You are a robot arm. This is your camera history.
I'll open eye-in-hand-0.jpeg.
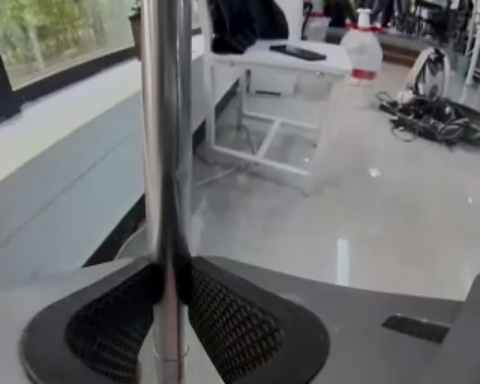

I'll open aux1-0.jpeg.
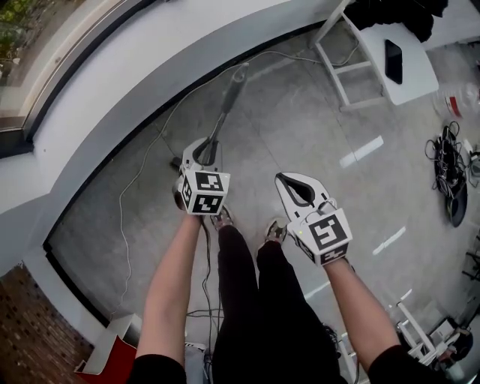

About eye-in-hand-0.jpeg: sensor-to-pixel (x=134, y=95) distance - 17.4 in
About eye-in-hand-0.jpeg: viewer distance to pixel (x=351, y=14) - 111.6 in
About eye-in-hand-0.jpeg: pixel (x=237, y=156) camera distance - 31.4 in
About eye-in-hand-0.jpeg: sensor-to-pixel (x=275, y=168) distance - 30.5 in
